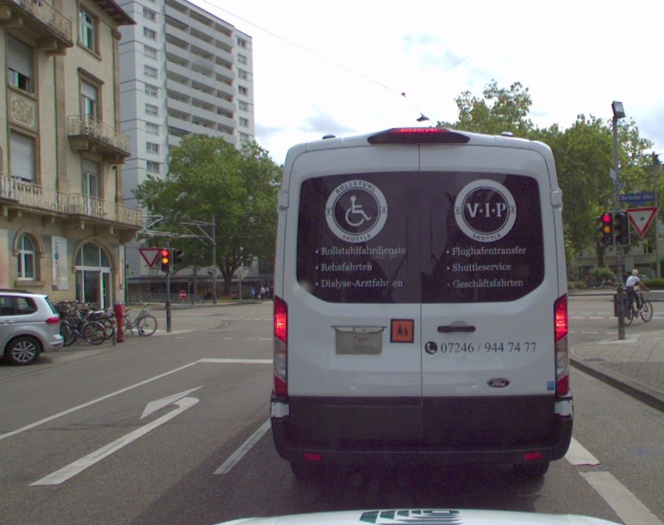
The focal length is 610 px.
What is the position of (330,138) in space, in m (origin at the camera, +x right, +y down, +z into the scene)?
(0.02, -0.82, 4.16)

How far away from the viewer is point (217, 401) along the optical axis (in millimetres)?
8446

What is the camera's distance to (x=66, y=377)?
12374 millimetres

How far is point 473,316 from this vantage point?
3776 millimetres

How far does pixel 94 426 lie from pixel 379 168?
209 inches

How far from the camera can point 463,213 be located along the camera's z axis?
3866 millimetres

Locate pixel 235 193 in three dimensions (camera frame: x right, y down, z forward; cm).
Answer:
(-1113, -812, 7543)

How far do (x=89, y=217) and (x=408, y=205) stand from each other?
26063 millimetres

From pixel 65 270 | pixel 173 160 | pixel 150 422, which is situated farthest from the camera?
pixel 173 160

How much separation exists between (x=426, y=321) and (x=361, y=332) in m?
0.42

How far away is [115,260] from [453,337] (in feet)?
99.1

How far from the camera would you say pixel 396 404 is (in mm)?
3926

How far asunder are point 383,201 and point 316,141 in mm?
632

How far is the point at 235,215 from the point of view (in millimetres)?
74446

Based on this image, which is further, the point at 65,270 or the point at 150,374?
the point at 65,270

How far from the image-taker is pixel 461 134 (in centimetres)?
397

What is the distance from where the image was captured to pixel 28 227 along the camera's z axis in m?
25.0

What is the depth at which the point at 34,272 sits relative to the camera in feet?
84.1

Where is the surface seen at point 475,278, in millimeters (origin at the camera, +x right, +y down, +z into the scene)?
(935, 100, 3789)

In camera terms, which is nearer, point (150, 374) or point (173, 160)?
point (150, 374)

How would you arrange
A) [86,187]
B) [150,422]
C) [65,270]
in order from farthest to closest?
[86,187]
[65,270]
[150,422]

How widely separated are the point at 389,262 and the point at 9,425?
612 cm

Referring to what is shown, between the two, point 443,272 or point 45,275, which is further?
point 45,275
